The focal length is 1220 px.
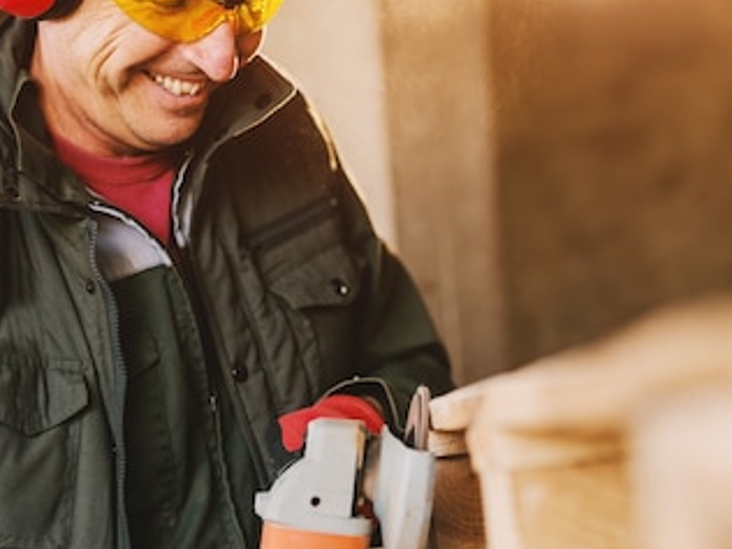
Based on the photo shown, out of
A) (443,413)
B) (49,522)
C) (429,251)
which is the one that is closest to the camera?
(443,413)

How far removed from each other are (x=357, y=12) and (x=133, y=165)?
3.91ft

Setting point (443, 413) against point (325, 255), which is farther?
point (325, 255)

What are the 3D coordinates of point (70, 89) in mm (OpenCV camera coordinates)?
(-422, -264, 1700)

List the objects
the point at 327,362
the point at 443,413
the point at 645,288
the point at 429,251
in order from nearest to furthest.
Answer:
the point at 443,413 → the point at 327,362 → the point at 429,251 → the point at 645,288

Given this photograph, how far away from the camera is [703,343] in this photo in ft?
1.74

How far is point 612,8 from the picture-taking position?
720 centimetres

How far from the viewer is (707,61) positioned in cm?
705

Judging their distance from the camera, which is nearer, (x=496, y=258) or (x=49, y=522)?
(x=49, y=522)

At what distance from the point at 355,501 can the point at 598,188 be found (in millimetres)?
6307

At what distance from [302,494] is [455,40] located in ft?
6.65

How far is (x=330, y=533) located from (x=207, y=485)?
20.7 inches

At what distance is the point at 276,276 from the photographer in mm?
1842

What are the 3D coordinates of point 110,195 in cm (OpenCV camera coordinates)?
(-38, -12, 179)

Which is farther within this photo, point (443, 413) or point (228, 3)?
point (228, 3)

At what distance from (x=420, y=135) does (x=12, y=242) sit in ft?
5.03

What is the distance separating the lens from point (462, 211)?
3.10 metres

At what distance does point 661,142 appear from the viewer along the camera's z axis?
7206mm

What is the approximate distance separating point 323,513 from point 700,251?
6132mm

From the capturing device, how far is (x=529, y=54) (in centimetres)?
648

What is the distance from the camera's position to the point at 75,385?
1549mm

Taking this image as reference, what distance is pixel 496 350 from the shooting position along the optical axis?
3.33m

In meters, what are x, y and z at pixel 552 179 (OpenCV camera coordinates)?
(1.12, -0.57, 7.40)
